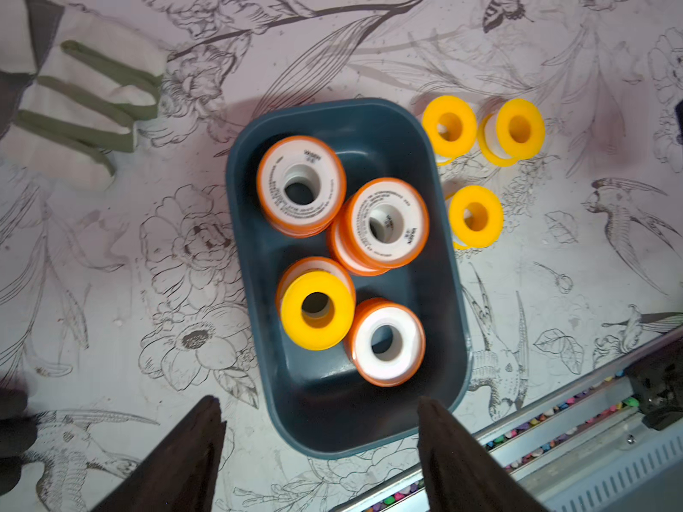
### When you look at this picture and think about how far things are from the camera, which would you say is nearer, the spot at 250,156 or the spot at 364,50?
the spot at 250,156

### What's the distance between the spot at 653,169 and the spot at 250,156 in cm?
about 47.1cm

### The spot at 278,94 nearer to the lens than the spot at 552,219?
yes

### Give me the range from the camera to the spot at 654,56. [cm]
about 37.5cm

### From this vantage point, how far off is the spot at 653,169 in cm?
about 37.0cm

### Estimate the distance that separates the spot at 654,56 and the spot at 157,413. [cm]
about 66.8cm

